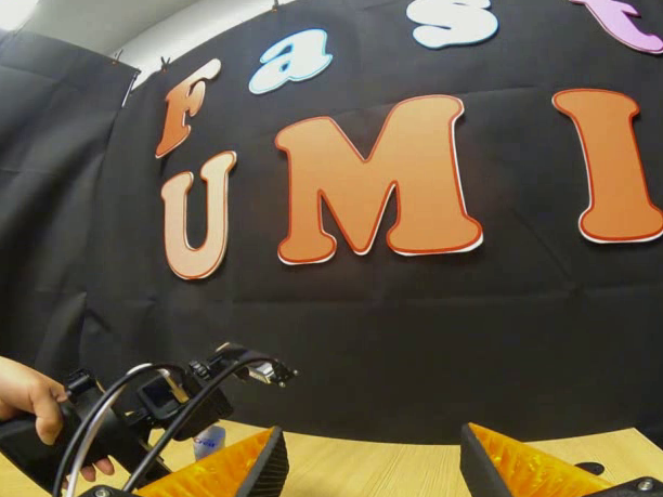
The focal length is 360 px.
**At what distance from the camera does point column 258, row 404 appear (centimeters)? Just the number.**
69.1

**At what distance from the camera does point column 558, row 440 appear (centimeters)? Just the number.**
41.5

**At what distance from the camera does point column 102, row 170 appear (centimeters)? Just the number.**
108.0

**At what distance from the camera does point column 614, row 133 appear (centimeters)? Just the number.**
37.9

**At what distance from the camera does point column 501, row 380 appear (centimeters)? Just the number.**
46.1

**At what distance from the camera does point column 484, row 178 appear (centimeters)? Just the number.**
47.7

